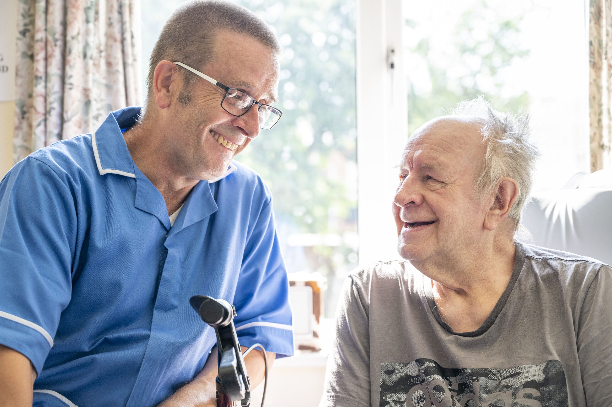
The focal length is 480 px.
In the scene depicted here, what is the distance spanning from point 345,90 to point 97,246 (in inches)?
69.2

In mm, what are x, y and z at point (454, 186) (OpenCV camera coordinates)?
(383, -45, 1235)

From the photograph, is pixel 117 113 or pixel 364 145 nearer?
pixel 117 113

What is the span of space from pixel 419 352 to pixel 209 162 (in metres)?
0.72

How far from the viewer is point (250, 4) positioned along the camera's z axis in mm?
2568

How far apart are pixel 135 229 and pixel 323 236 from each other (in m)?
1.49

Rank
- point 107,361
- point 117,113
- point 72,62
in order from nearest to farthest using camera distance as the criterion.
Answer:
point 107,361, point 117,113, point 72,62

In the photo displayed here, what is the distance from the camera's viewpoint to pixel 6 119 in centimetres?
235

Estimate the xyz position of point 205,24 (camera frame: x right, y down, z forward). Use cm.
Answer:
(-26, -46, 124)

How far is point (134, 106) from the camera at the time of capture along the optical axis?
4.71 feet

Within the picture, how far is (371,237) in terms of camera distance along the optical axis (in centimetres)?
253

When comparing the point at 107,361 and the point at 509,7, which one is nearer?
the point at 107,361

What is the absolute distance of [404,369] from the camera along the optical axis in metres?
1.21

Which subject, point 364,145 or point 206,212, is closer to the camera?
point 206,212

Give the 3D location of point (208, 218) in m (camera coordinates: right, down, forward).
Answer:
(-0.27, 0.04, 1.35)

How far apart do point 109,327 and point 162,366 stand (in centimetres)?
16

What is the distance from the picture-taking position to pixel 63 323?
44.8 inches

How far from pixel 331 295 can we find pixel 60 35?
1.85 meters

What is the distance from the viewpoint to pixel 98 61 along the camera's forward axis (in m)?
2.27

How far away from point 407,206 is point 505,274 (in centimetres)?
32

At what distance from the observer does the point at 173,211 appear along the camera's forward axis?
1341 millimetres

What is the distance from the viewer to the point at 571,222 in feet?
5.14

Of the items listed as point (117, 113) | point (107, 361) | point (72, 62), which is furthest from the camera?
point (72, 62)
